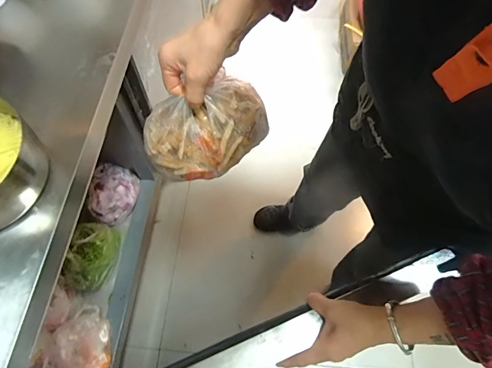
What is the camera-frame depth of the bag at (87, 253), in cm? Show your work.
Opposite edges: (103, 223), (78, 292)
Actual size parallel to the image plane ≈ 20.4 cm
Size in the image = √((103 − 78)² + (292 − 223)²) = 73 px
Focal length ≈ 350 px
Depth = focal length × actual size / size in the image = 350 × 20.4 / 73 = 97.8 cm
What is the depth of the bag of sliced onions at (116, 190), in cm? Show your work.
Opposite edges: (121, 166), (103, 223)
Actual size parallel to the image plane ≈ 18.1 cm
Size in the image = √((121 − 103)² + (223 − 166)²) = 60 px
Depth = focal length × actual size / size in the image = 350 × 18.1 / 60 = 105.6 cm
